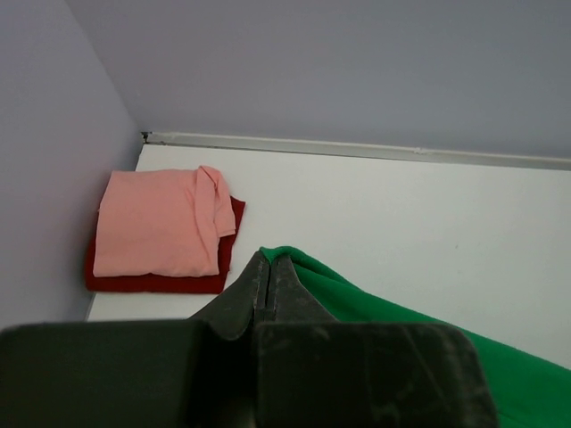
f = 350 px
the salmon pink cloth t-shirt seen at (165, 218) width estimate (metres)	0.23
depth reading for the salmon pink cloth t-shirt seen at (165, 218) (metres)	0.61
